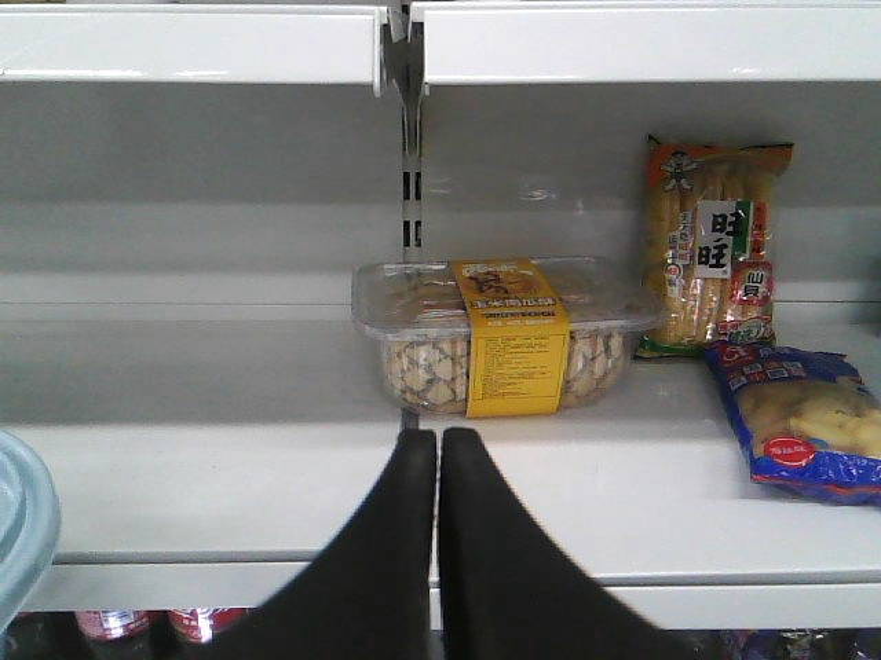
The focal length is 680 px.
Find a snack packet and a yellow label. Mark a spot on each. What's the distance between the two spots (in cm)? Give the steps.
Snack packet: at (710, 193), depth ≈ 61.5 cm
Yellow label: at (518, 316), depth ≈ 49.9 cm
Offset in the image plane ≈ 21.6 cm
Depth offset = 61.5 - 49.9 = 11.6 cm
Straight-line distance = √(offset in the image plane² + depth offset²) = √(21.6² + 11.6²) = 24.5 cm
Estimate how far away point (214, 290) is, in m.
0.716
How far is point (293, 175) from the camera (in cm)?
66.9
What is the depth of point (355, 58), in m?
0.290
